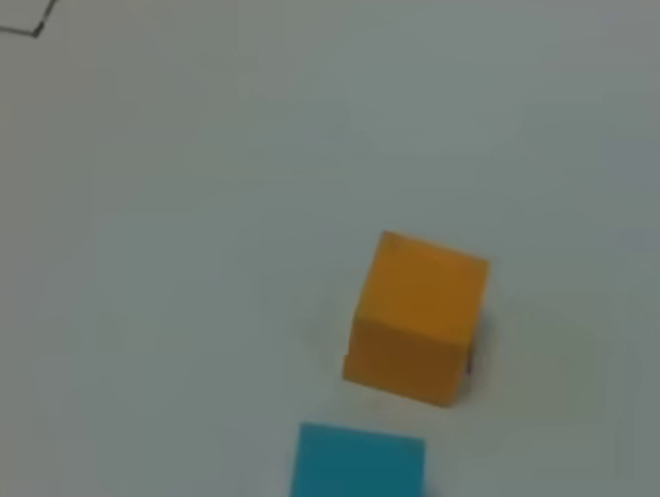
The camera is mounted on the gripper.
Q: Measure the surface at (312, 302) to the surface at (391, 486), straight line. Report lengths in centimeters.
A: Approx. 10.7 cm
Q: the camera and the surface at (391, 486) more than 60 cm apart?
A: No
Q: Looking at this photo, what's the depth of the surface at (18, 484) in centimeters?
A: Approx. 38.5 cm
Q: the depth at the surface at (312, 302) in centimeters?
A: Approx. 44.9 cm
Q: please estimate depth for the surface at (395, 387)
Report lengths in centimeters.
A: Approx. 42.2 cm
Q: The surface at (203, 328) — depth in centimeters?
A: Approx. 43.5 cm
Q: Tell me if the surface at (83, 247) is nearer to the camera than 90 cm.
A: Yes
